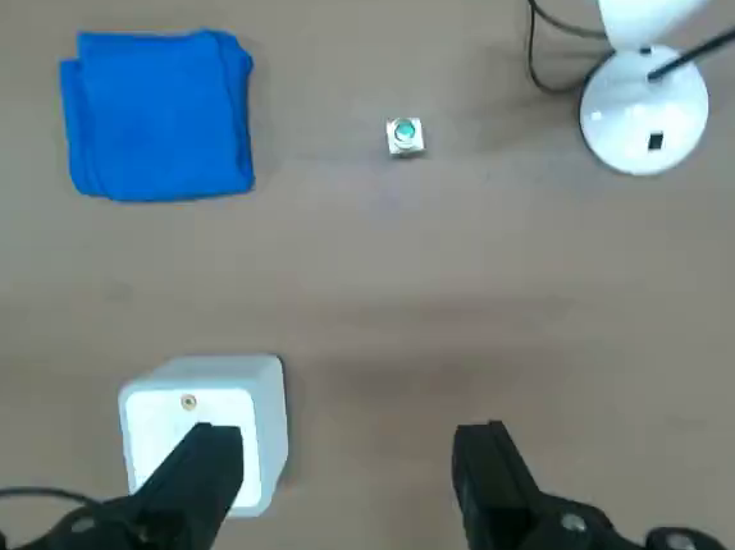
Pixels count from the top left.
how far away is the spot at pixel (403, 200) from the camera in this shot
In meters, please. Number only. 0.583
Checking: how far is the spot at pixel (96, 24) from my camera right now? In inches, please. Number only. 22.8
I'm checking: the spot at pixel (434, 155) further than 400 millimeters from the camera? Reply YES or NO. YES
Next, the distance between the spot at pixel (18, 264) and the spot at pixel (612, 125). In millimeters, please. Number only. 729
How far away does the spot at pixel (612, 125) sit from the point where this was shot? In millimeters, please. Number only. 544
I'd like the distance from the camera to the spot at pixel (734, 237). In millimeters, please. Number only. 562
